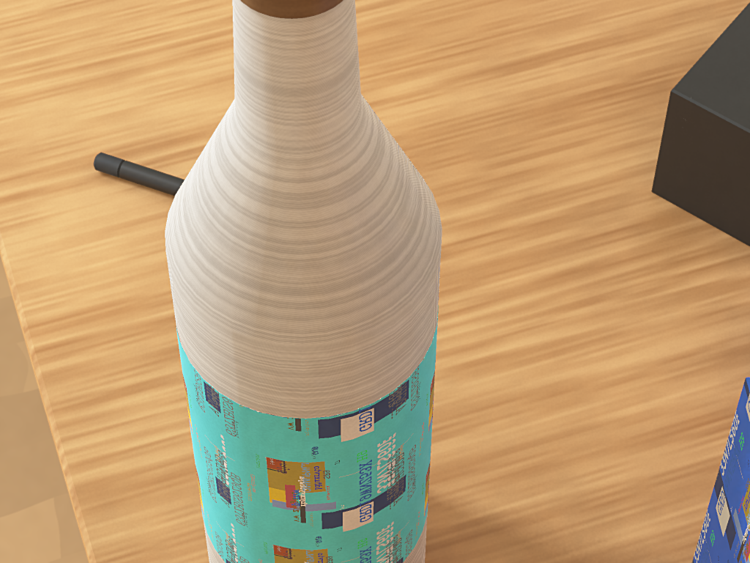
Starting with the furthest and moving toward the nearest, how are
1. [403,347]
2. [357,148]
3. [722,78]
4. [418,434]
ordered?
[722,78] → [418,434] → [403,347] → [357,148]

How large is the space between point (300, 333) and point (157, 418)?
219mm

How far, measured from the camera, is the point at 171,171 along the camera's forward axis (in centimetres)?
77.6

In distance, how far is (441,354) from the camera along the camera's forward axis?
72.4 centimetres

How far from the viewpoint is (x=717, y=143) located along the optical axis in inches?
28.52

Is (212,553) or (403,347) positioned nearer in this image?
(403,347)

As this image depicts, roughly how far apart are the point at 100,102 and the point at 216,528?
250 mm

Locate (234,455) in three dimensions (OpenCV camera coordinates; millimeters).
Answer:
(-41, 51, 559)

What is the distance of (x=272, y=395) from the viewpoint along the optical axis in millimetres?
522

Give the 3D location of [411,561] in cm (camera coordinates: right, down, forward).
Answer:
(1.2, 9.3, 63.5)

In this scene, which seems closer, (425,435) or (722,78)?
(425,435)

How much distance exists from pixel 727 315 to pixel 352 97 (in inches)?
12.08

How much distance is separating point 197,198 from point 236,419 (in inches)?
2.87

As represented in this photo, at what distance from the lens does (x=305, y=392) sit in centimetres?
51.9

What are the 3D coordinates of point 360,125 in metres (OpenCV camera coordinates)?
(-0.004, -0.039, 0.480)

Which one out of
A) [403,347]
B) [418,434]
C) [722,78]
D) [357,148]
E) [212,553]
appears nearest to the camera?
[357,148]

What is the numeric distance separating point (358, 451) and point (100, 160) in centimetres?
26.4

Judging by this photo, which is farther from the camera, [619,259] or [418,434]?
[619,259]

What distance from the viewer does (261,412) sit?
531 mm

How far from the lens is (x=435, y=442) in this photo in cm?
70.1

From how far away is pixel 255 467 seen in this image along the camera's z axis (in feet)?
1.828

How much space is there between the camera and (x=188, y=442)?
2.298 feet

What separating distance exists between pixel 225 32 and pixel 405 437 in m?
0.310
